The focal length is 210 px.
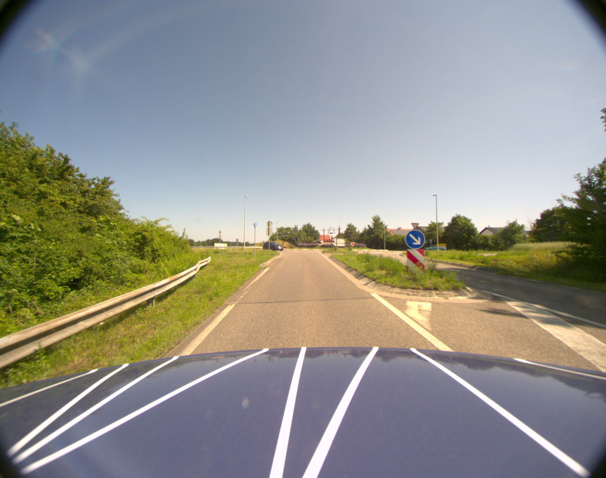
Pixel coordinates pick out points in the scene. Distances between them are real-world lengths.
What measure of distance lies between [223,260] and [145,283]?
8.05 metres

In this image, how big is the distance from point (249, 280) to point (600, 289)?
1178 cm

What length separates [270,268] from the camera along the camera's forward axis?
1236 centimetres

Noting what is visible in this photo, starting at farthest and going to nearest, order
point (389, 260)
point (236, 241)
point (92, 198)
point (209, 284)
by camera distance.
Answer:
point (236, 241) → point (92, 198) → point (389, 260) → point (209, 284)

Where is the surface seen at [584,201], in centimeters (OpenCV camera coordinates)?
(1373, -198, 1043)

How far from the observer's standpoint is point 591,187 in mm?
10718

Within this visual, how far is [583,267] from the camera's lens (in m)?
10.9

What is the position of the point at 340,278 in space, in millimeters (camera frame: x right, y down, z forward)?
(1472, 1495, 8646)

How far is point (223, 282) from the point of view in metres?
8.09

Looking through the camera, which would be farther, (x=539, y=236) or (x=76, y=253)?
(x=539, y=236)

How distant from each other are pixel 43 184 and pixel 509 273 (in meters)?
24.0

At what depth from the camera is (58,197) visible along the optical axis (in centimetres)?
1106

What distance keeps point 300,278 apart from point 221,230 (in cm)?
3319

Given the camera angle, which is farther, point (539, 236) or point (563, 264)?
point (539, 236)

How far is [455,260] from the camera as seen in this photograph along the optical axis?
46.9ft

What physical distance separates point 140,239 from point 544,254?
2455cm

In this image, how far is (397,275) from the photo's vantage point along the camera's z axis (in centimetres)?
656

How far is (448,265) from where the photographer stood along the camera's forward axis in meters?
13.5

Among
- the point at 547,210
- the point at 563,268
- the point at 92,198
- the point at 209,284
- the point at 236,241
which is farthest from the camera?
the point at 547,210

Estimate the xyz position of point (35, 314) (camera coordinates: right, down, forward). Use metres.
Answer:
(-6.08, 1.66, 4.82)

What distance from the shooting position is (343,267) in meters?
11.3

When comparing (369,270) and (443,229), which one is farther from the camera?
(443,229)

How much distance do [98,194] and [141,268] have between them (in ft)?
29.7
